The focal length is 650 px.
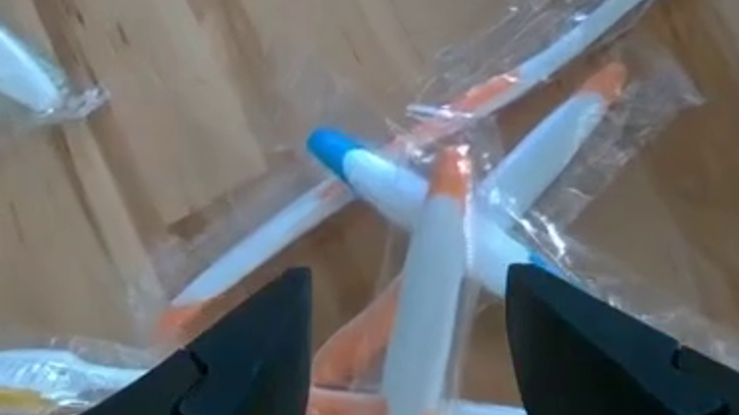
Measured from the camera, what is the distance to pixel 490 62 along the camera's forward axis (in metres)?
0.17

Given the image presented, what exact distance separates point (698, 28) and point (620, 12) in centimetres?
2.1

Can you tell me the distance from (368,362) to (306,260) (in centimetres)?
3.2

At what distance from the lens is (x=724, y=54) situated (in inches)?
6.43

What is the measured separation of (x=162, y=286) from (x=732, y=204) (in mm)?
154

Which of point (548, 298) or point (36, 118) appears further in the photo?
point (36, 118)

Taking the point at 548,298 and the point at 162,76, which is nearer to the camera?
the point at 548,298

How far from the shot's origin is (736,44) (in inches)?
6.42

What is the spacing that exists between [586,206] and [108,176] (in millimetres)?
135

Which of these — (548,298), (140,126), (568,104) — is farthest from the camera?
(140,126)

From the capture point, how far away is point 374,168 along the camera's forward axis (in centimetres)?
16.0

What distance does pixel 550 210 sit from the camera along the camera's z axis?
170 millimetres

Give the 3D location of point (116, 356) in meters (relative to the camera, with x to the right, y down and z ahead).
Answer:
(-0.073, 0.043, 0.188)

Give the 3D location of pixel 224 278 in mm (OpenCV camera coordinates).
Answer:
(-40, 20, 181)

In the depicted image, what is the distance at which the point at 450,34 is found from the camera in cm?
17.4

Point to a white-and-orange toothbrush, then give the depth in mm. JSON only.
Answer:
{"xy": [430, 268], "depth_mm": 152}

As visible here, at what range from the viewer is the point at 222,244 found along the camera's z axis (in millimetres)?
184

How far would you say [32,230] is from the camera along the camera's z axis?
19.3 cm
